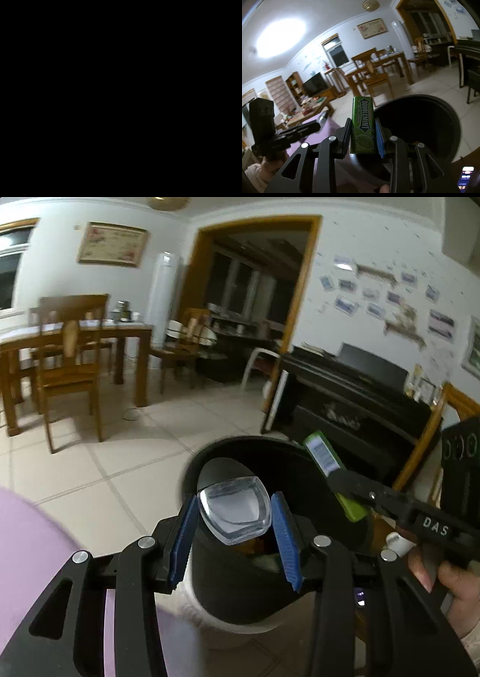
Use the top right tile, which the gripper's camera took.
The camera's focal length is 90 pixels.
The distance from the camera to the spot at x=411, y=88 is 5.8 feet.
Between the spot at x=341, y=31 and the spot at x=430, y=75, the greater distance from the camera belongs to the spot at x=341, y=31.
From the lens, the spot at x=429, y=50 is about 5.6 feet away.
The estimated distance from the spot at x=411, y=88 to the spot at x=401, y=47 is 7.5 feet.
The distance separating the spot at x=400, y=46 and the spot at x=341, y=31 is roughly 8.0 feet.
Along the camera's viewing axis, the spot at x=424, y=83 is 5.6 feet out.
